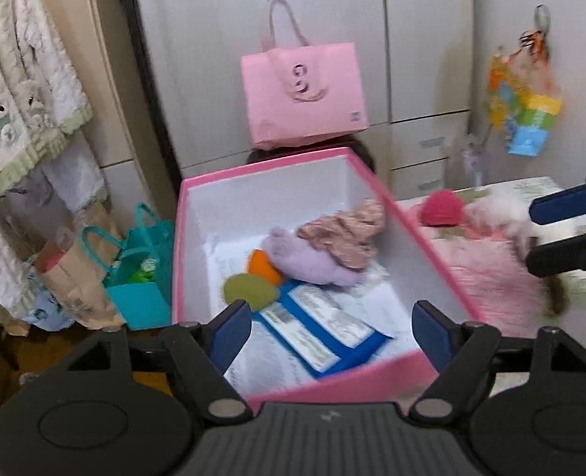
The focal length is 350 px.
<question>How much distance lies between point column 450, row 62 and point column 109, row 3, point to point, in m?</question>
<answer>1.186</answer>
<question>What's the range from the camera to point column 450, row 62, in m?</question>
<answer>1.022</answer>
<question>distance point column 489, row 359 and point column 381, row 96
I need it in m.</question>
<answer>1.122</answer>
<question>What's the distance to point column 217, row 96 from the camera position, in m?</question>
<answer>0.952</answer>
